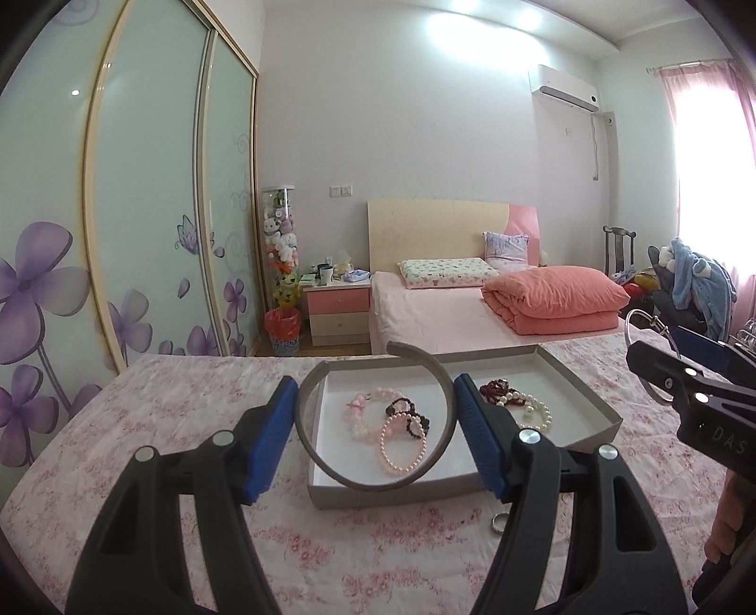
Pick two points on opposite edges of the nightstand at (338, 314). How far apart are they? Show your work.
True span ≈ 46.8 cm
Endpoints: (337, 281), (340, 344)
Span in the image = √((340 - 337)² + (344 - 281)²) = 63 px
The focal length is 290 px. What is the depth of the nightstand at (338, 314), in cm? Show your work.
Distance from the camera = focal length · true span / span in the image = 290 · 46.8 / 63 = 215.4 cm
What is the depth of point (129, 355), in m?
0.748
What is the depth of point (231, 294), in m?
1.669
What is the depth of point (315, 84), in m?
1.815
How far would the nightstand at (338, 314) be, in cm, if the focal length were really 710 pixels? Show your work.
Distance from the camera = focal length · true span / span in the image = 710 · 46.8 / 63 = 527.4 cm
